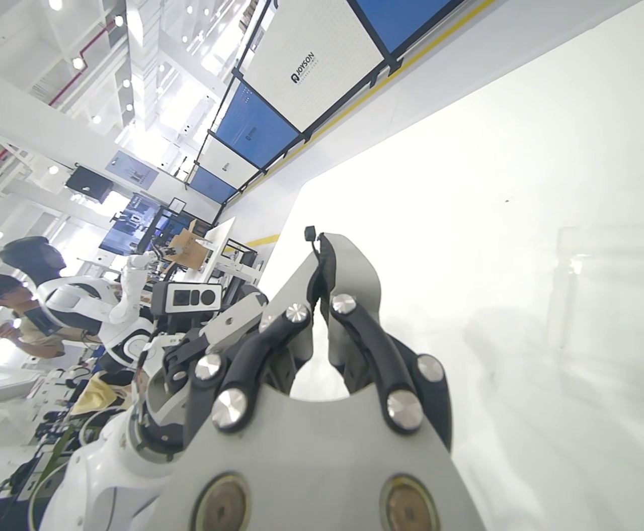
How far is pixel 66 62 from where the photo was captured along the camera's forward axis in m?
3.293

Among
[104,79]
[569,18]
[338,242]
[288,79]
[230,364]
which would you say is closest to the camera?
[230,364]

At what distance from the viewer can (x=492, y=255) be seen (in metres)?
0.238

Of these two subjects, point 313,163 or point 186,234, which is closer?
point 186,234

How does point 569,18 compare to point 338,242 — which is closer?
point 338,242

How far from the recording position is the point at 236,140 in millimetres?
3444

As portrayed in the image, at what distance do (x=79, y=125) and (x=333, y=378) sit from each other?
5.639 m

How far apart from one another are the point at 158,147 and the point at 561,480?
6.017m

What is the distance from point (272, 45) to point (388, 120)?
1.439m

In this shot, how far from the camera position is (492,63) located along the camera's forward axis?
1.255 metres

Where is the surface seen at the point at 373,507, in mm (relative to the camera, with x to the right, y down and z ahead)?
(9, 49, 43)

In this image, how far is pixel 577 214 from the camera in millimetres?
202

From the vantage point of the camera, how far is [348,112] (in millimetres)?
2350

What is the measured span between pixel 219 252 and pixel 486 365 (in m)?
1.517

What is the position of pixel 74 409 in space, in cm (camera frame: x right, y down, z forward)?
(-219.2, 136.4, 191.4)

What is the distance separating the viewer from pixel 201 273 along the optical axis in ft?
4.978

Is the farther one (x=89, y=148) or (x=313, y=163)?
(x=89, y=148)

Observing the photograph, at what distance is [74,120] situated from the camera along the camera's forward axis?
354.7cm

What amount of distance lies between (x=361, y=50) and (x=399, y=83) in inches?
19.60

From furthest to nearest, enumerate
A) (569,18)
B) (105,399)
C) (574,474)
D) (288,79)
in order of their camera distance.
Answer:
(288,79) > (105,399) > (569,18) > (574,474)

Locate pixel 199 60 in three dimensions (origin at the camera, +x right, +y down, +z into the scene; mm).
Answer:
(-2254, -3424, 3980)

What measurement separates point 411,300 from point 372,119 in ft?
6.842

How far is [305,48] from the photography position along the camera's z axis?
6.870 ft
